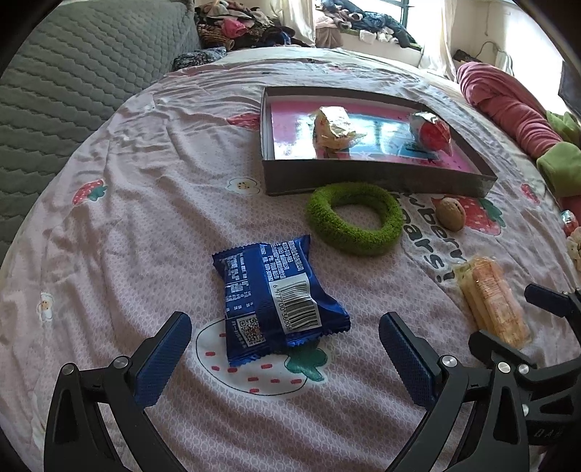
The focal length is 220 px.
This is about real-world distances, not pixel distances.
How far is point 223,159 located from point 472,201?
0.30 metres

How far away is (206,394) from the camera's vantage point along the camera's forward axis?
0.327 ft

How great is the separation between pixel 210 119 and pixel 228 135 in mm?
70

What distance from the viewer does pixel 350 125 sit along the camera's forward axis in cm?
22.2

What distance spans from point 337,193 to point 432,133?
0.17 meters

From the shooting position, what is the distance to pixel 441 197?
202mm

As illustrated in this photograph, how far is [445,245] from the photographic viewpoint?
0.527 feet

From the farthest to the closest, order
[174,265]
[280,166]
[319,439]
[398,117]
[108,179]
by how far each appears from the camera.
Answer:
[398,117] > [108,179] > [280,166] > [174,265] > [319,439]

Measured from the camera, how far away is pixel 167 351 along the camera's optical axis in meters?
0.08

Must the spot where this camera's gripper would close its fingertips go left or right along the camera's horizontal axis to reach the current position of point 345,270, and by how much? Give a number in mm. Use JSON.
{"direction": "right", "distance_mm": 40}

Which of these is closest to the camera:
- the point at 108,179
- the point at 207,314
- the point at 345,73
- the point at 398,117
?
the point at 207,314

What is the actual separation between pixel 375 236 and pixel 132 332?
0.592ft

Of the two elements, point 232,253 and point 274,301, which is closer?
point 274,301

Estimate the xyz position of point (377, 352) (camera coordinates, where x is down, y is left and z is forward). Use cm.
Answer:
(6.2, -5.4, 11.5)

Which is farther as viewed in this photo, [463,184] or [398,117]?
[398,117]

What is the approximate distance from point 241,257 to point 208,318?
0.04m

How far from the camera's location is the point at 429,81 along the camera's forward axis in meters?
0.65

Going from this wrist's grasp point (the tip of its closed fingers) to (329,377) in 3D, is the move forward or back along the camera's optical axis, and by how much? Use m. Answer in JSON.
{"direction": "back", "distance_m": 0.021}

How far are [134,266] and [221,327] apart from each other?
0.09m

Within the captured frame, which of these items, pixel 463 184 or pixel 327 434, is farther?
pixel 463 184

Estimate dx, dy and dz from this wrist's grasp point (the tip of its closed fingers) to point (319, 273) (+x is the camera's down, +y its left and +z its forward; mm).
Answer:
(-18, -22, 20)

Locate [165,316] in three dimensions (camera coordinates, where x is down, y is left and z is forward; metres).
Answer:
(0.044, 0.079, 0.126)

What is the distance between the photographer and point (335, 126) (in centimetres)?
21.6

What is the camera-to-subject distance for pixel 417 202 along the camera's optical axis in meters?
0.20

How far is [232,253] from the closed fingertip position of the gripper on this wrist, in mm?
50

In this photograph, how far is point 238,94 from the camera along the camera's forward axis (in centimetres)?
34.1

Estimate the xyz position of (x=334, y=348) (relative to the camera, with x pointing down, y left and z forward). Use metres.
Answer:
(0.058, -0.028, 0.120)
